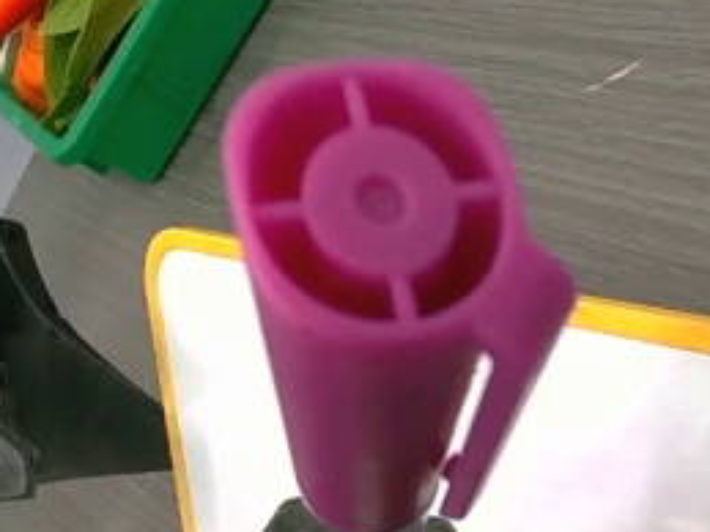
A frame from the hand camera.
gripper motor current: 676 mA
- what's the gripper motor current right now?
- 676 mA
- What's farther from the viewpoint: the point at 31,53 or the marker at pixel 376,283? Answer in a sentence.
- The point at 31,53, it's more distant.
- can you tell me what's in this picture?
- a purple marker cap seen up close over a whiteboard with a yellow-orange border, with a green container in the corner and a black gripper part on the left.
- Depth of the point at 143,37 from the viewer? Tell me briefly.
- Close to 0.557 metres.
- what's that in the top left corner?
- part of a green plastic container with colorful things in it
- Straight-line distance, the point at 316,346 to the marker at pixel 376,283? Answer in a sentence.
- I'd say 0.005 metres.
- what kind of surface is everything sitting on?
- a grey wood-grain surface
